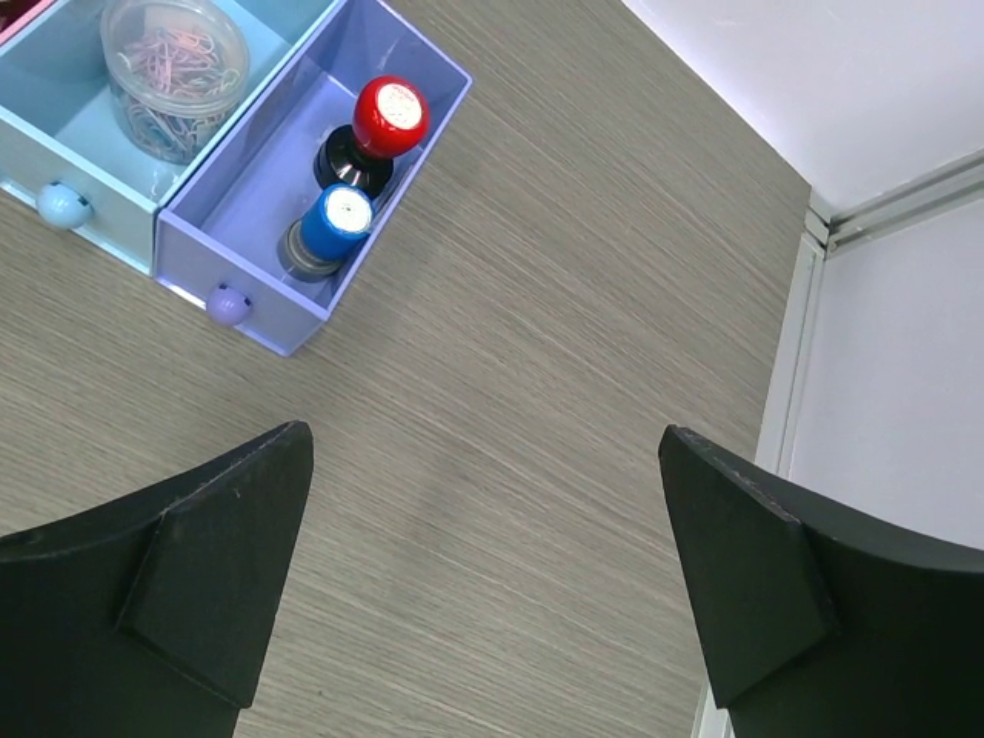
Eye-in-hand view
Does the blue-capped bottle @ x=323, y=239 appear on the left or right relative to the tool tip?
Left, no doubt.
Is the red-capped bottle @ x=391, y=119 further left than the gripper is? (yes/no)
yes
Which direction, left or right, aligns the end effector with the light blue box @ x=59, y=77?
I'm going with left.
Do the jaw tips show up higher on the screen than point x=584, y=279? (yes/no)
No.
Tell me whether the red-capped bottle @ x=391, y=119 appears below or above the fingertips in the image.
The red-capped bottle @ x=391, y=119 appears above the fingertips in the image.
